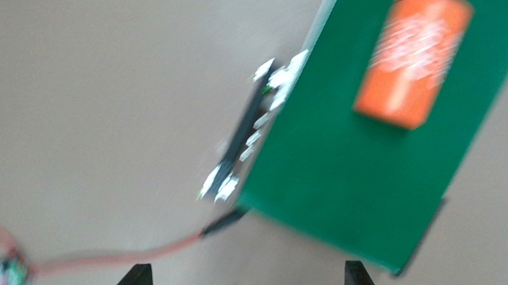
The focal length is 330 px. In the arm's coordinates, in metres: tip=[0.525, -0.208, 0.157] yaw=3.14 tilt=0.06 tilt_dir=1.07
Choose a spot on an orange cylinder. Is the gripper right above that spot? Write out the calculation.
Orange cylinder: at (428, 21)
Spot straight below the gripper: (262, 206)
Offset right in the picture ≈ 0.118 m
Offset up in the picture ≈ 0.136 m
Picture right, in the arm's axes = (cos(yaw), sin(yaw)) = (cos(3.14), sin(3.14)) = (-1.000, 0.002)
Picture up, in the arm's axes = (-sin(yaw), cos(yaw)) = (-0.002, -1.000)
Move = offset right × picture right + offset up × picture up = 0.118 × (-1.000, 0.002) + 0.136 × (-0.002, -1.000) = (-0.118, -0.136) m
Target = tip + move = (0.525, -0.208) + (-0.118, -0.136) = (0.407, -0.344) m
Length of the move = √((-0.118)² + (-0.136)²) = 0.180 m
Lined up (within 0.02 m)? 0.180 ≥ 0.02, so no
